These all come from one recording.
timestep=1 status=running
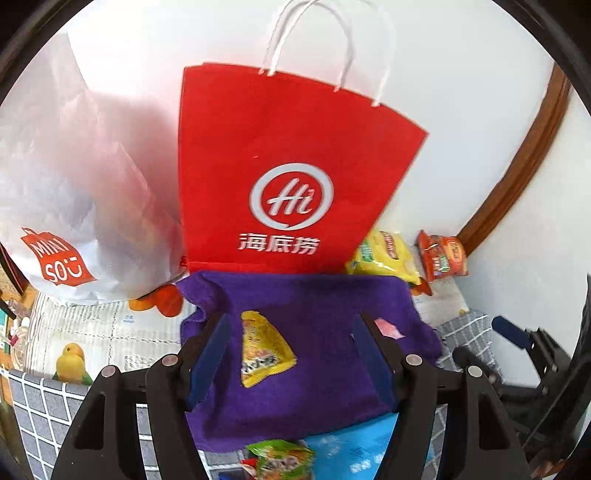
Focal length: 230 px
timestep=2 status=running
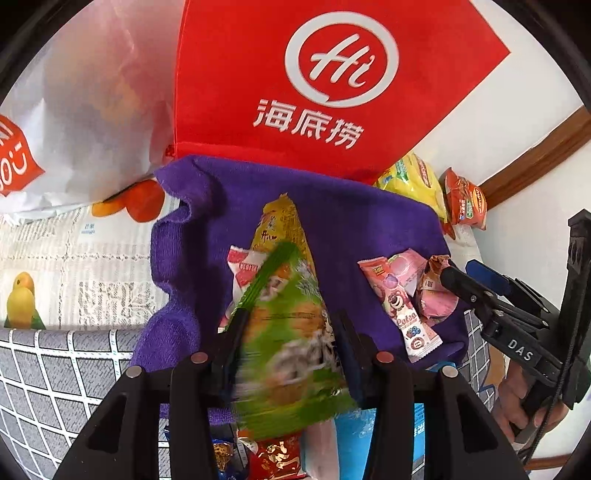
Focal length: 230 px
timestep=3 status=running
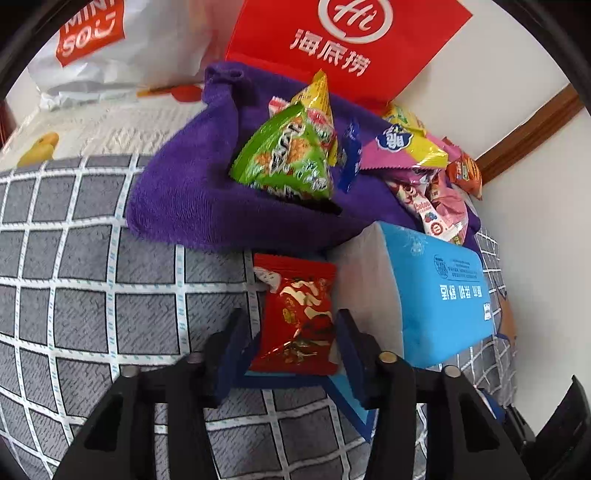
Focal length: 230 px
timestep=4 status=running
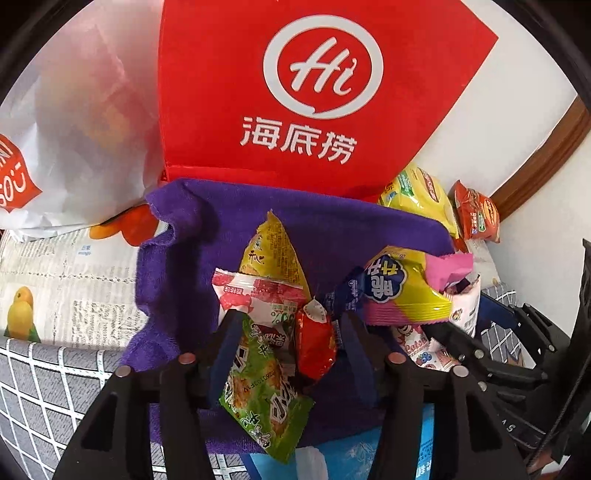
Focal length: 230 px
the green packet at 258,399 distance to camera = 0.102 m
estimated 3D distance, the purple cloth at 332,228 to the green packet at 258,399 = 0.178 m
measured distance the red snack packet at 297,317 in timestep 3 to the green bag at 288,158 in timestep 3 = 0.090 m
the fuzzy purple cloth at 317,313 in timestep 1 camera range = 0.317 m
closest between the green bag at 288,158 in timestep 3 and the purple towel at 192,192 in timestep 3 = The purple towel
